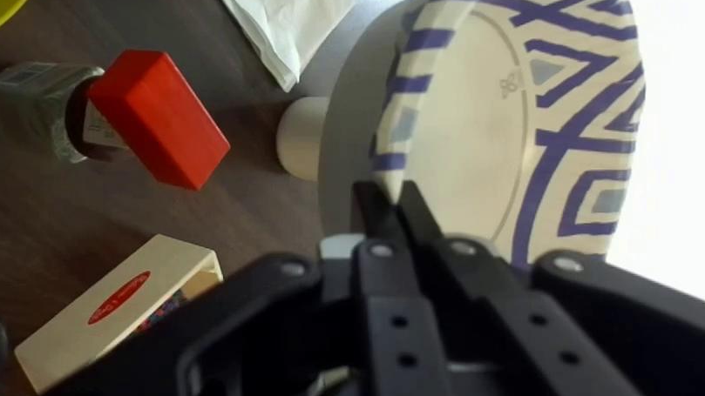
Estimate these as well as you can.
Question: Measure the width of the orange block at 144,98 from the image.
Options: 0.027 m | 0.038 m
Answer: 0.038 m

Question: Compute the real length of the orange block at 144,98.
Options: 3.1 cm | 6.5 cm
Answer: 6.5 cm

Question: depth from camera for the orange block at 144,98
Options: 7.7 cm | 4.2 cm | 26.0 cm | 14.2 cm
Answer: 26.0 cm

